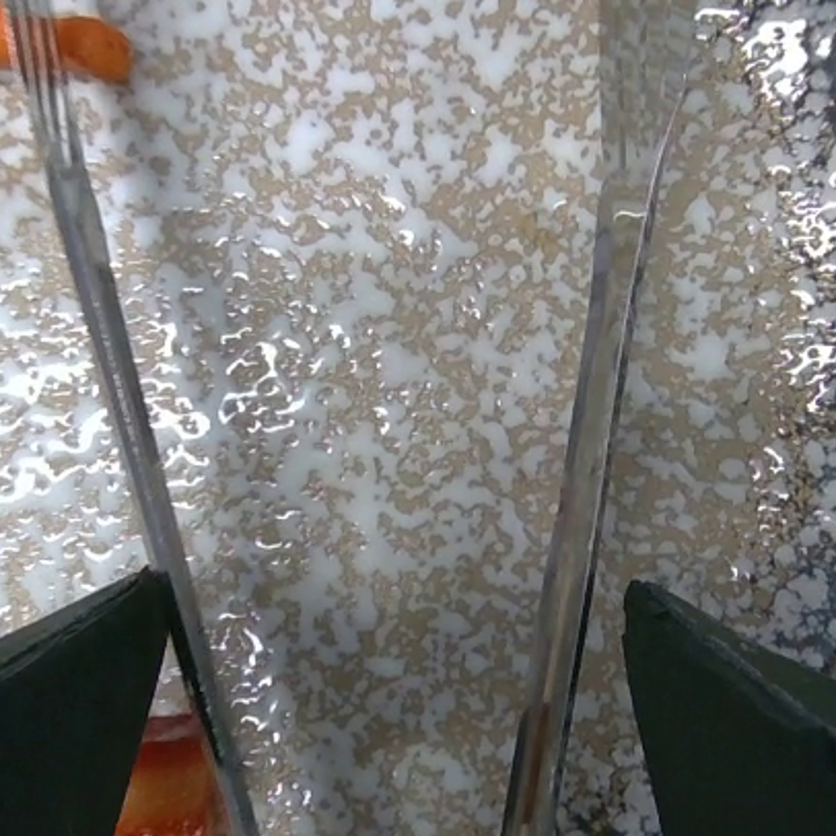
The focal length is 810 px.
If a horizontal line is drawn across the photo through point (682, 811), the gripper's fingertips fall above it.
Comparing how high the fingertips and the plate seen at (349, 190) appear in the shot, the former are lower.
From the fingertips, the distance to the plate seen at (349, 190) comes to 81 mm.
